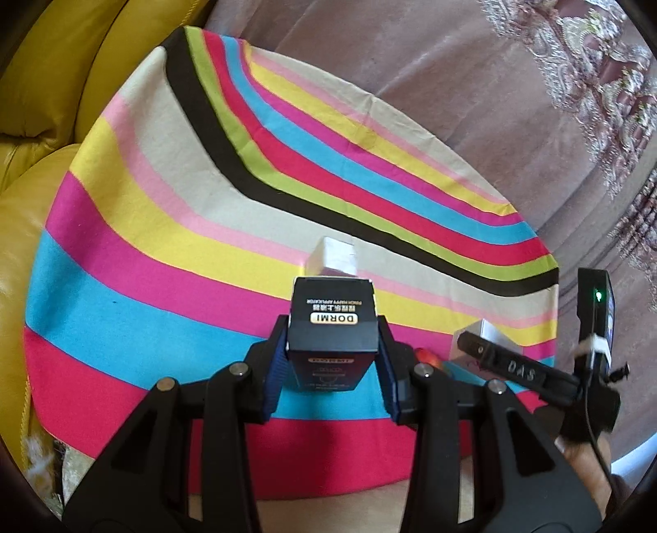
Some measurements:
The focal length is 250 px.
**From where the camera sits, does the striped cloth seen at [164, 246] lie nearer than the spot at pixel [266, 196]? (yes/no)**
Yes.

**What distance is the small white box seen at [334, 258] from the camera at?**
217 millimetres.

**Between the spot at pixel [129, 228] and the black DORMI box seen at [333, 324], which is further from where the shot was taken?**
The spot at pixel [129, 228].

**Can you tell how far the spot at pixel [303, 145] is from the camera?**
390 millimetres.

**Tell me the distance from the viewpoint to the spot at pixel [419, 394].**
71 millimetres.

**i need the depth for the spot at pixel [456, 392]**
67 millimetres.

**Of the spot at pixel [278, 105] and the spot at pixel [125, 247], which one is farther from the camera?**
The spot at pixel [278, 105].

